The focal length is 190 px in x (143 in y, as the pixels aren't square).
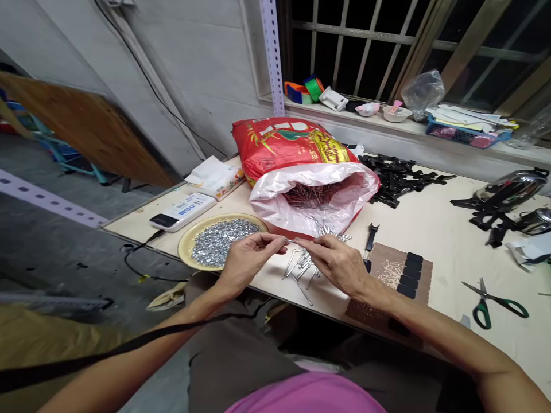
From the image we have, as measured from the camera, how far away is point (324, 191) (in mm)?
574

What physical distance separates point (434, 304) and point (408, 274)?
0.293 feet

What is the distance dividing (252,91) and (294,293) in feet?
3.40

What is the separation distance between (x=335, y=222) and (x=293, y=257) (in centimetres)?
15.8

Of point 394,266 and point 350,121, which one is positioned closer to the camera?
point 394,266

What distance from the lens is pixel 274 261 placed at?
0.44 metres

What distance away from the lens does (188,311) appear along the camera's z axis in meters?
0.27

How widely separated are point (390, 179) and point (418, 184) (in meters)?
0.13

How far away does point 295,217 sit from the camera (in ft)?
1.56

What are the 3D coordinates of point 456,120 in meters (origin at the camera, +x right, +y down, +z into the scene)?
(0.598, -0.392, 0.496)

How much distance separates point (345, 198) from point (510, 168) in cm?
73.1

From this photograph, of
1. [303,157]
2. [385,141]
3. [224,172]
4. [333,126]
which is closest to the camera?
[303,157]

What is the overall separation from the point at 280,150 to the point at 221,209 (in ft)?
0.90

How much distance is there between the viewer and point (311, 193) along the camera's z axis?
1.832 feet

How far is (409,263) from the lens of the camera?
0.37 meters

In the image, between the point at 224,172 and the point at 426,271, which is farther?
the point at 224,172

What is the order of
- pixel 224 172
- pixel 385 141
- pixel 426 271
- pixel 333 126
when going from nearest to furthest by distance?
pixel 426 271, pixel 224 172, pixel 385 141, pixel 333 126

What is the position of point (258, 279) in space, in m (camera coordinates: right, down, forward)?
(-0.032, 0.207, 0.413)

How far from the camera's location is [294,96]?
2.678ft

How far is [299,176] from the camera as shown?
0.41 m

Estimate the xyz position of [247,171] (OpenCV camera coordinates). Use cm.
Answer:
(-6.0, -10.9, 47.2)

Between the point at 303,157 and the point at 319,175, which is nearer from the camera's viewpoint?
the point at 319,175

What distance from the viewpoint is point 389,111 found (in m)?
0.65
